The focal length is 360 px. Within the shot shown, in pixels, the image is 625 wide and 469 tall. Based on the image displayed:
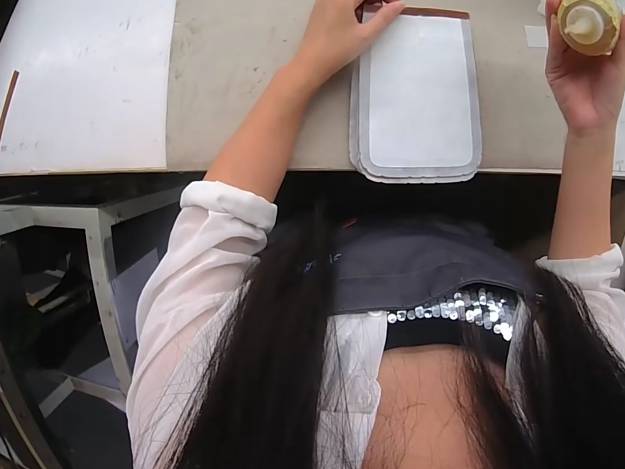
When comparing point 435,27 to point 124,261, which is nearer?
point 435,27

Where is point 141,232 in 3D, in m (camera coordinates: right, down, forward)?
(-0.343, 0.005, 0.660)

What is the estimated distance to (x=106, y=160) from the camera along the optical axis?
1.351 feet

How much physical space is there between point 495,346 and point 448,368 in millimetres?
40

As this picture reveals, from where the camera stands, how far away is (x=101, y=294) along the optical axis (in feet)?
1.88

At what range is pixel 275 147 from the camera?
35.2 centimetres

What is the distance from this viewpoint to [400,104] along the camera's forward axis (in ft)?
1.13

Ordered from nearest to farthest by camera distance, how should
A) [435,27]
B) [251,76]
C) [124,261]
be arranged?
[435,27]
[251,76]
[124,261]

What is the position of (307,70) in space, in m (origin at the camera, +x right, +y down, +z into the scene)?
(-0.007, -0.157, 0.319)

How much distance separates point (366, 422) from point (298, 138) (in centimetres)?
30.2

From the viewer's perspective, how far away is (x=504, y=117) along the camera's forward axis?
36.8 cm

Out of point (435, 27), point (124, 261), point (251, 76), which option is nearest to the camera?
point (435, 27)

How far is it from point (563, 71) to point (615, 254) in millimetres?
221

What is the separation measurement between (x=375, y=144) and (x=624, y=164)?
387 mm

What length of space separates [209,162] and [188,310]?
7.48 inches

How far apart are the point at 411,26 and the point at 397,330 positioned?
0.999 ft

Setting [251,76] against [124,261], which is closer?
[251,76]

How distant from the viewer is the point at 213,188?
34.0cm

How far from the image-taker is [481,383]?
20.5cm

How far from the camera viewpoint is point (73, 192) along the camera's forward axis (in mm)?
981

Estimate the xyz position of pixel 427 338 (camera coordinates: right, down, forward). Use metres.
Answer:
(0.080, 0.076, 0.240)

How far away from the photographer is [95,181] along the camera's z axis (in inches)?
38.04
